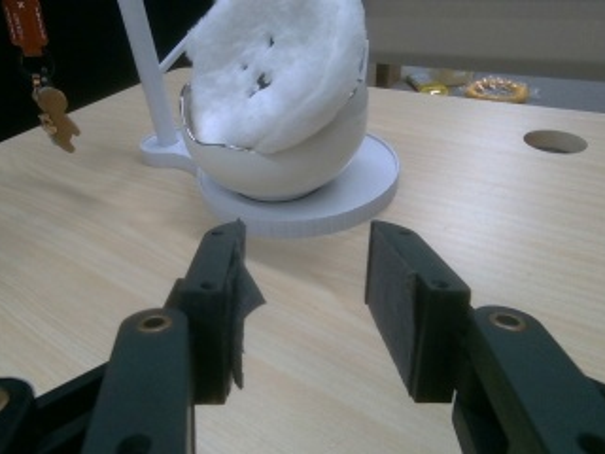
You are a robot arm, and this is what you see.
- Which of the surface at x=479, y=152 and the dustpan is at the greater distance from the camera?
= Dustpan not found.
